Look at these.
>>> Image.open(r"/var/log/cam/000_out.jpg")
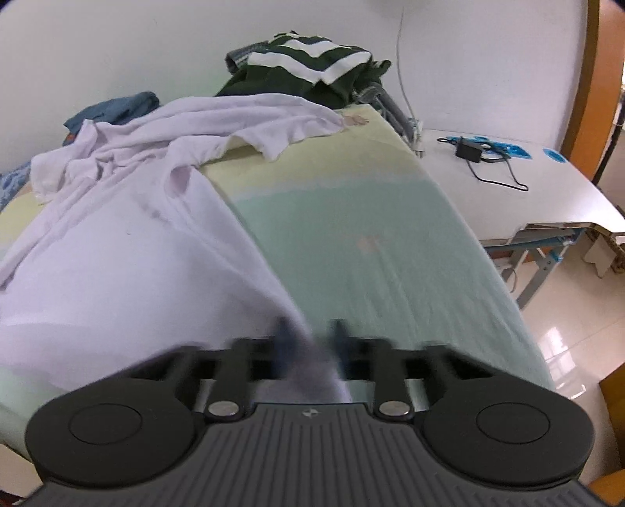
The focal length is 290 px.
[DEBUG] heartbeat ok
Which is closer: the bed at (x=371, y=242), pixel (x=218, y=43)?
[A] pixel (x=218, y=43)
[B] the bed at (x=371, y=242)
B
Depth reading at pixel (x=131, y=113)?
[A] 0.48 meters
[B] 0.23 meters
A
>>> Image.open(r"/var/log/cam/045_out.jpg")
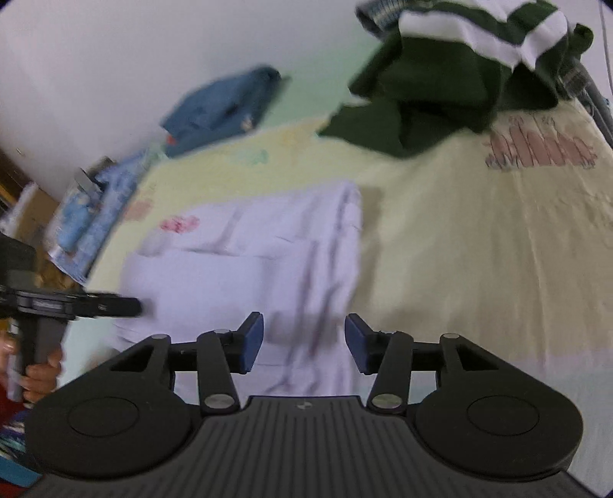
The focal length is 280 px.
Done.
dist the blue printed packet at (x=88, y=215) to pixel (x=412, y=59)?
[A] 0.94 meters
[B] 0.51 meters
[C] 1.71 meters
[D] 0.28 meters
A
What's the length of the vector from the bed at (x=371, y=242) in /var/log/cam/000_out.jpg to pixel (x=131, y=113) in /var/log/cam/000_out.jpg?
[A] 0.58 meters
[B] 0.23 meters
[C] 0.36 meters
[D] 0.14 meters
A
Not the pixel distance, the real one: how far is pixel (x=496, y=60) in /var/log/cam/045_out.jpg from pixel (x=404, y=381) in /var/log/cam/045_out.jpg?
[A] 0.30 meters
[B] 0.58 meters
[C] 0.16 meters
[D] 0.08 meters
A
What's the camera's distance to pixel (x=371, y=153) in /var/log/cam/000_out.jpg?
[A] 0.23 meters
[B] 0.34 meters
B
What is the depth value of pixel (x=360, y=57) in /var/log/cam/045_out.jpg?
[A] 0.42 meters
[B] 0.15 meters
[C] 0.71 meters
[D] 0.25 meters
A
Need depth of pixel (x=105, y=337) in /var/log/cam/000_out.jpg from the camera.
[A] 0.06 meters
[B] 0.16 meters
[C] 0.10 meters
B
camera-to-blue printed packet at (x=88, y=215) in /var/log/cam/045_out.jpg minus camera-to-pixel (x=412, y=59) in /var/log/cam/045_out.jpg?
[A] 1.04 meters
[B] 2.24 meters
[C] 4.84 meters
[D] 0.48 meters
D
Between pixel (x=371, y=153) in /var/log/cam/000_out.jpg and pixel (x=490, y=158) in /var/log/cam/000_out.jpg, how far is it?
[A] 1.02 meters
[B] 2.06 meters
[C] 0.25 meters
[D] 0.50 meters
D
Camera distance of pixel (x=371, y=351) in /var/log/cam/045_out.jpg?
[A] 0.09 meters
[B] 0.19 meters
A
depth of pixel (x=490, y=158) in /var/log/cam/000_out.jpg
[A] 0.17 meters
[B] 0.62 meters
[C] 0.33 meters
B
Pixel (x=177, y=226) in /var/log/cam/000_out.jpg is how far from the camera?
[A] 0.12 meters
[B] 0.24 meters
B
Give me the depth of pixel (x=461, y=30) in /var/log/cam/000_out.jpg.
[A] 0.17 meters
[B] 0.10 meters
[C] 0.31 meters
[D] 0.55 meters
D
